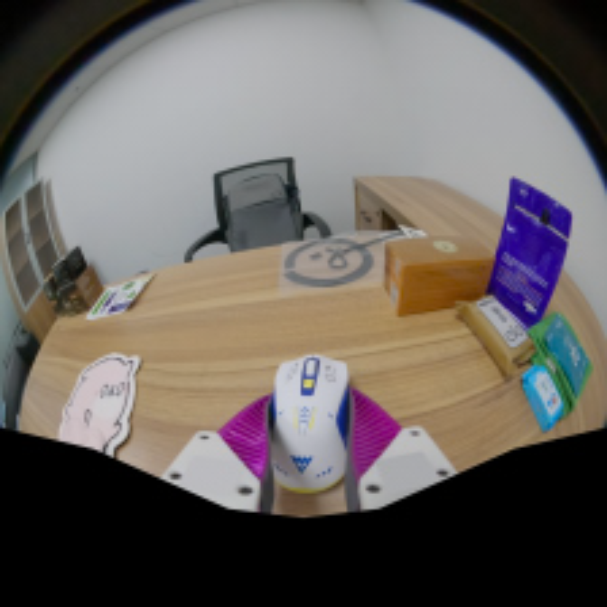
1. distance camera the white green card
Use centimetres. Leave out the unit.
44.4
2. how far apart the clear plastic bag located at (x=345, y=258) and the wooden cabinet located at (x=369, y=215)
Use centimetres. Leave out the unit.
61.6
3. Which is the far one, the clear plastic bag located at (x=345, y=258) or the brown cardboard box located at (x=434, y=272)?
clear plastic bag
